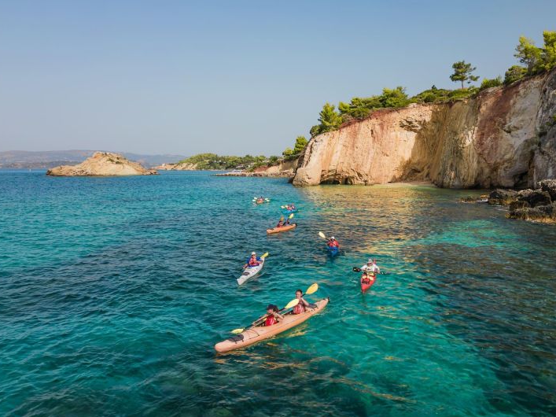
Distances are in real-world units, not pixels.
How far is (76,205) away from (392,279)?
51.0 meters

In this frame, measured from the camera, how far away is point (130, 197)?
66228 millimetres

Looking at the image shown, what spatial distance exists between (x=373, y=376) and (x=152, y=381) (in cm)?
729

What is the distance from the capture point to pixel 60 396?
11060 mm

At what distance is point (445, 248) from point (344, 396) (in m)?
19.3

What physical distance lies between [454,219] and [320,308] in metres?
26.2

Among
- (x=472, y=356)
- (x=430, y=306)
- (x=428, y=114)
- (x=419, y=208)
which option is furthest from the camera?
(x=428, y=114)

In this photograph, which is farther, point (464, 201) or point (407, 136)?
point (407, 136)

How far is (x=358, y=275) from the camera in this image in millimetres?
21328

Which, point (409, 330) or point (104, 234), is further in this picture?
point (104, 234)

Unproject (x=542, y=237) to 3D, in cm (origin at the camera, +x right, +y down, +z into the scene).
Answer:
(2194, 238, 2803)

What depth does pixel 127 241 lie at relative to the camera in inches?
1228

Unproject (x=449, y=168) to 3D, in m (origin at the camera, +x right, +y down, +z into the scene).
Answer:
(33.73, -7.80, 66.60)

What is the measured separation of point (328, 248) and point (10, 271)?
21.5 meters

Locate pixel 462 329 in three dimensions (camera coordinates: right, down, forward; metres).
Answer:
(7.72, 5.06, 14.34)

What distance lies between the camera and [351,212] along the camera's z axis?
43.1 m

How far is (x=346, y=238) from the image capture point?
3036cm

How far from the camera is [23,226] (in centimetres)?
3781

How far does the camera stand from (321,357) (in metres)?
12.9

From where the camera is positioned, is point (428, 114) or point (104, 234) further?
point (428, 114)

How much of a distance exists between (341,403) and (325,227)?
1000 inches

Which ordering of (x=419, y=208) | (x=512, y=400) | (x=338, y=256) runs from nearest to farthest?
(x=512, y=400), (x=338, y=256), (x=419, y=208)

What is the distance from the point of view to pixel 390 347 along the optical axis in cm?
1333
